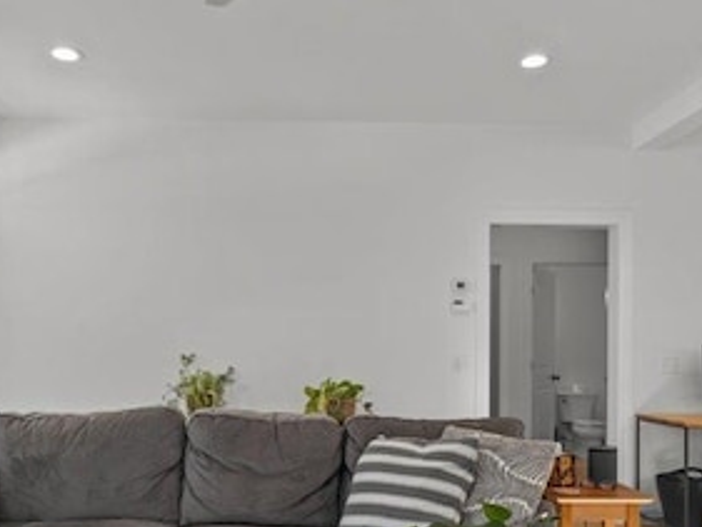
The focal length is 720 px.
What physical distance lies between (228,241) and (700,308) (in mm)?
3194

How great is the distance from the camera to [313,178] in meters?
4.88

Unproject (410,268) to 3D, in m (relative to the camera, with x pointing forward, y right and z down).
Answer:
(4.84, 0.39, 0.06)

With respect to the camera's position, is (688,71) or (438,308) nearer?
(688,71)

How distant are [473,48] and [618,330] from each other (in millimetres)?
2265

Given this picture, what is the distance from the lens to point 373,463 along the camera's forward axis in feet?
8.30

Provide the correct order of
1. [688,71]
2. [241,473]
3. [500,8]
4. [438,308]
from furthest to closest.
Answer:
[438,308] → [688,71] → [500,8] → [241,473]

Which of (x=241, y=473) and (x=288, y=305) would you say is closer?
(x=241, y=473)

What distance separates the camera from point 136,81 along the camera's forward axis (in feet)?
13.6

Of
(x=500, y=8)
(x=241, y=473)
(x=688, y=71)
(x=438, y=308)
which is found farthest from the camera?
(x=438, y=308)

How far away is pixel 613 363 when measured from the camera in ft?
16.3

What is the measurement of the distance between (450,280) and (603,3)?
6.56 ft

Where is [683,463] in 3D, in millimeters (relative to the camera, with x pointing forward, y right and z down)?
(4718, 2210, 1349)

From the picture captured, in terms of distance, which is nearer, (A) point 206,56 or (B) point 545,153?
(A) point 206,56

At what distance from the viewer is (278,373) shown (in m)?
4.68

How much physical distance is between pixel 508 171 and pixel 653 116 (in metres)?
0.92

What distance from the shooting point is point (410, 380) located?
15.5 feet

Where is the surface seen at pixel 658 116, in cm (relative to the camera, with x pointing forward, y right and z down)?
(467, 188, -87)

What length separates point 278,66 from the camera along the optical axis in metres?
3.97

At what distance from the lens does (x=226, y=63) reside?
155 inches

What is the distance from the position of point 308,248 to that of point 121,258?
4.04 ft

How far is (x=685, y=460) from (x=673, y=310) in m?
1.05

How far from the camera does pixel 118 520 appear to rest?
2.54m
